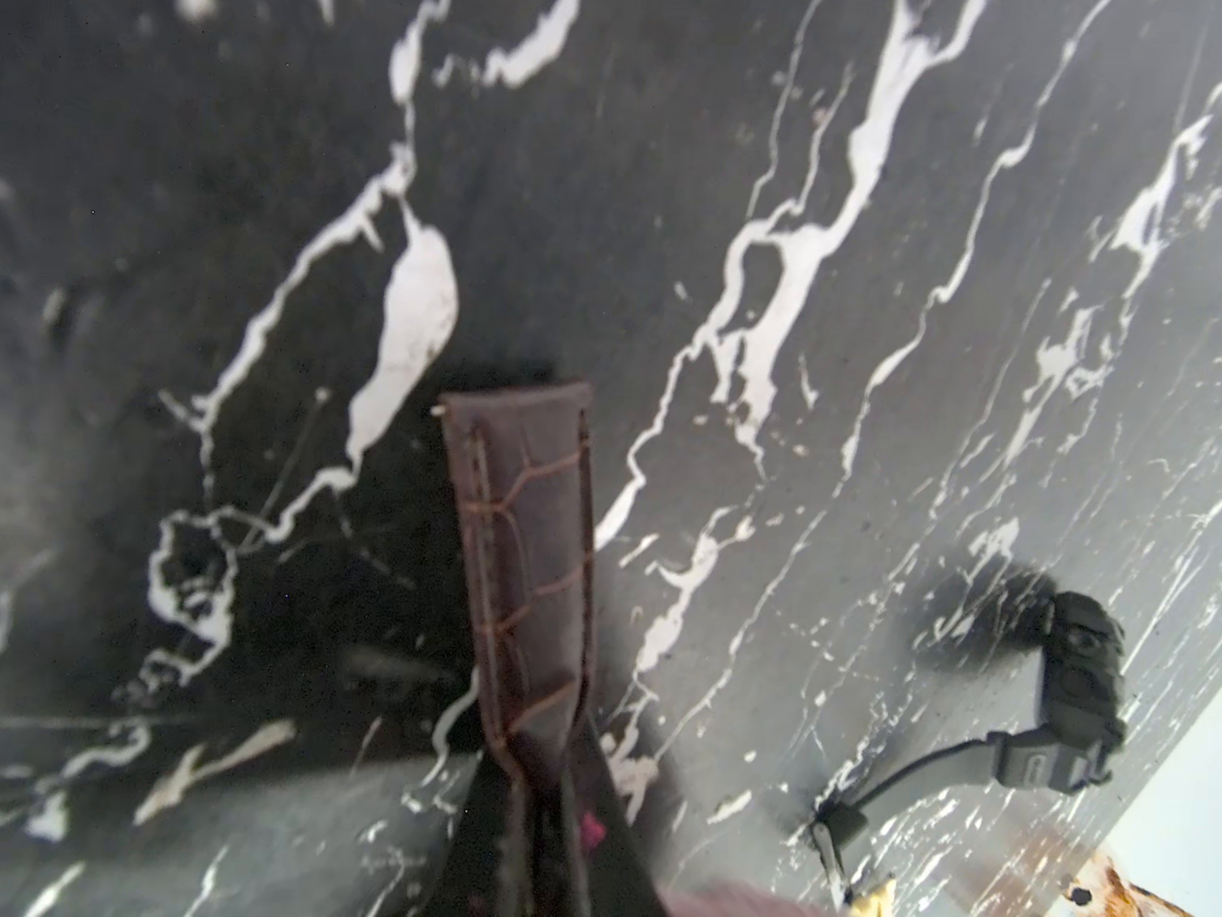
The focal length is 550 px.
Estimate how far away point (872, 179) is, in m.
0.086
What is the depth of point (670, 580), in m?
0.099
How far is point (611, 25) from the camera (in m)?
0.060
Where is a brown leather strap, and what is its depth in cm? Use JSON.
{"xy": [518, 641], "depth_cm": 7.6}
